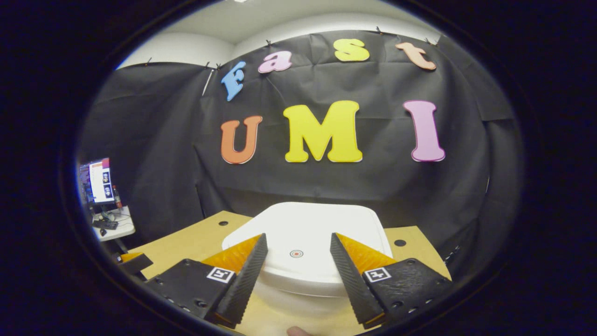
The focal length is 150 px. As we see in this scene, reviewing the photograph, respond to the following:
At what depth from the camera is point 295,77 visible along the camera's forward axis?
643 mm

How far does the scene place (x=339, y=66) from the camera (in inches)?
21.70

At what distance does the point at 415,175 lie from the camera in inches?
19.05

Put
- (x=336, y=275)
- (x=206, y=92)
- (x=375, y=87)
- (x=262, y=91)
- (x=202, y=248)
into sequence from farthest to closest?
(x=206, y=92), (x=262, y=91), (x=375, y=87), (x=202, y=248), (x=336, y=275)

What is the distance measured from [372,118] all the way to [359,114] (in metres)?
0.059

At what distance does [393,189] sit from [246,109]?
0.900 metres

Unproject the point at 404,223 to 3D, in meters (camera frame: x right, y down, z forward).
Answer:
(0.495, 0.272, 0.546)

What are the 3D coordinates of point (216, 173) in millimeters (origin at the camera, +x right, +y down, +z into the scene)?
(-568, 2, 884)

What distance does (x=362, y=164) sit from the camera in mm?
577

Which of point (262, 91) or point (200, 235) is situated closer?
point (200, 235)

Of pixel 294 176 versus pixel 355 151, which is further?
pixel 294 176

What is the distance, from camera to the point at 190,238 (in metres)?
0.508

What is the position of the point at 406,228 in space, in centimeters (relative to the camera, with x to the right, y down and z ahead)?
(51.6, 30.5, 54.0)

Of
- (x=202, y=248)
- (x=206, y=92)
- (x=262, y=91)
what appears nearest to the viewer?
(x=202, y=248)

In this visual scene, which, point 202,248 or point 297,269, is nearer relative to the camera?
point 297,269

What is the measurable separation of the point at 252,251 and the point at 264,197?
690mm

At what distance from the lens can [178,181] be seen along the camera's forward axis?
801 millimetres

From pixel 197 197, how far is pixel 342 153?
3.537 feet

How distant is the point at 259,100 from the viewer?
733mm

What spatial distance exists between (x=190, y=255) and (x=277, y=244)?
56.7 cm

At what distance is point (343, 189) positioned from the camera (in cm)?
61.9

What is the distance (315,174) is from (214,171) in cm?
68.2

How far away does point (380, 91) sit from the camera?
1.650 feet
